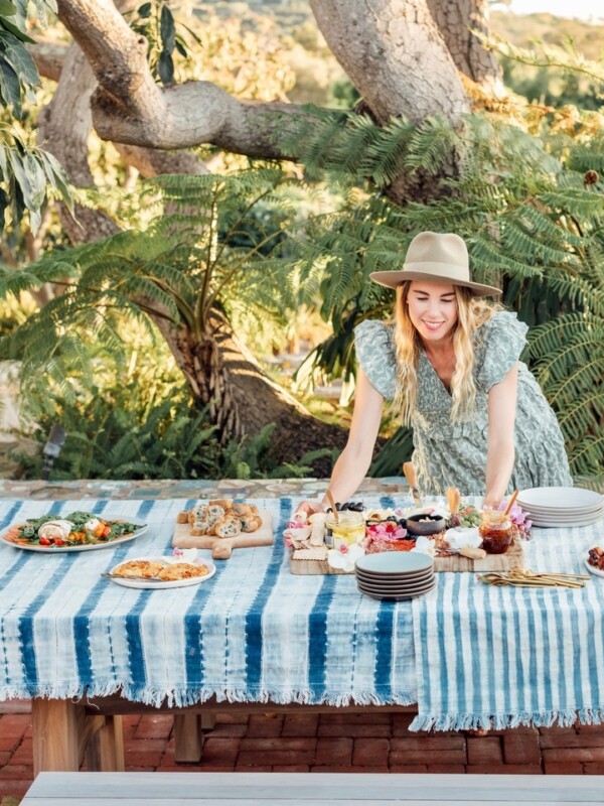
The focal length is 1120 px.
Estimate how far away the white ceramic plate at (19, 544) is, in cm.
283.8
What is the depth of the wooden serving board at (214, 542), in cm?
286.6
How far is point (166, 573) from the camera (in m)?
2.562
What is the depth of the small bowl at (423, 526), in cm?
277.0
